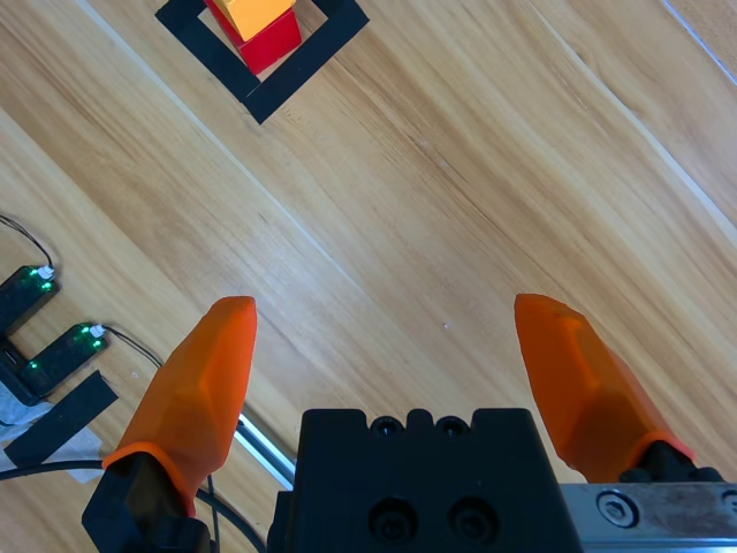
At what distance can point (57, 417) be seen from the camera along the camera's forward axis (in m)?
0.315

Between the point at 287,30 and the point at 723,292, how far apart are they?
34.5cm

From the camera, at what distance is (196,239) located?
310 millimetres

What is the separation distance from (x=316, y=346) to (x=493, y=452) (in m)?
0.245

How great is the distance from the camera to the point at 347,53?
304mm

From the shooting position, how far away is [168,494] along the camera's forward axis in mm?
89

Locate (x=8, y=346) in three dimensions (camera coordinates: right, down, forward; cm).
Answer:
(-24.8, 4.1, 30.8)

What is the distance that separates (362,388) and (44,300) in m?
0.225

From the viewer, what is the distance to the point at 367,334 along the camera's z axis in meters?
0.316

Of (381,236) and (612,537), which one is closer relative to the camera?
(612,537)

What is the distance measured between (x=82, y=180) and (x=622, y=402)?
0.341m

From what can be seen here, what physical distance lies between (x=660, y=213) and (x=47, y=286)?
1.382 feet

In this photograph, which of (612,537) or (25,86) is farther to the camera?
(25,86)

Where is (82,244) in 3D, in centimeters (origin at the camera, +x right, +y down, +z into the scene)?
(-19.7, -2.9, 30.9)

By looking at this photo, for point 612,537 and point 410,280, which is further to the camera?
point 410,280

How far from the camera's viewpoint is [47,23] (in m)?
0.300

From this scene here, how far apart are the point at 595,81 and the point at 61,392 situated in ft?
1.410

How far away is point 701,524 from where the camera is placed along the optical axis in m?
0.076

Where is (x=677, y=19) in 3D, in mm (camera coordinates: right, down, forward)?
(211, -182, 304)

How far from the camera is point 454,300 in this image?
31.5cm

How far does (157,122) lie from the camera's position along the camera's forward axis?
305 millimetres
